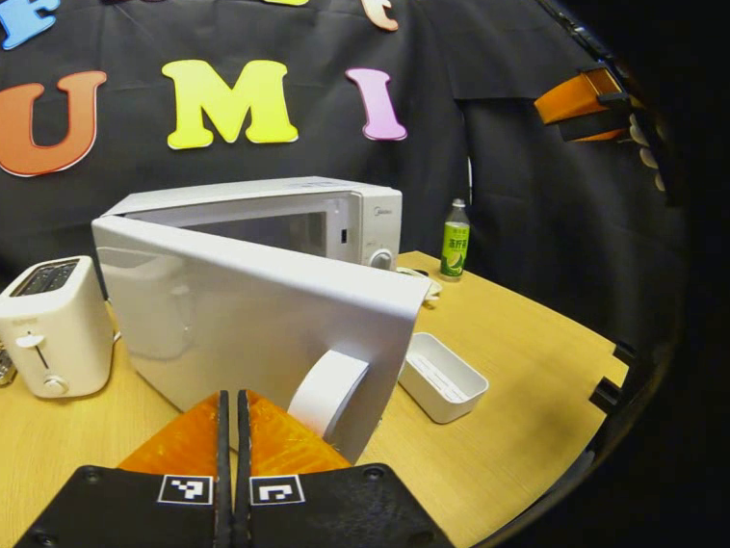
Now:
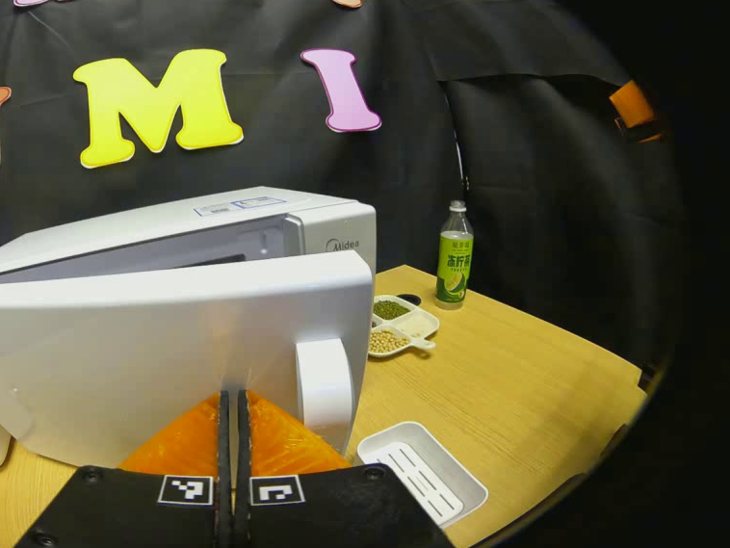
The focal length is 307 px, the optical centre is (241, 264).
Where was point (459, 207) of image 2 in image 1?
[460, 203]
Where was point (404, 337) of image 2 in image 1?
hidden
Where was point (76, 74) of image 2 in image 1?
[164, 69]
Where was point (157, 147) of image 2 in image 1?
[231, 138]
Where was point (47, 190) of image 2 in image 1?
[134, 163]
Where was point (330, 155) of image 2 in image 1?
[364, 157]
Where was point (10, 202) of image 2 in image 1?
[95, 171]
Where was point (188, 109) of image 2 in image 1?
[256, 110]
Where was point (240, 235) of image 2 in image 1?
[320, 200]
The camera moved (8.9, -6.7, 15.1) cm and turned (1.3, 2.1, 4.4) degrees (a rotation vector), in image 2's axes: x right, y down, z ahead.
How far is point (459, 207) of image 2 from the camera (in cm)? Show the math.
In image 1: (460, 203)
Lens distortion: too large to triangulate
Estimated depth ~ 38.9 cm
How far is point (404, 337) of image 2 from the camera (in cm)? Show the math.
In image 1: hidden, so can't triangulate
Estimated depth ~ 39.1 cm
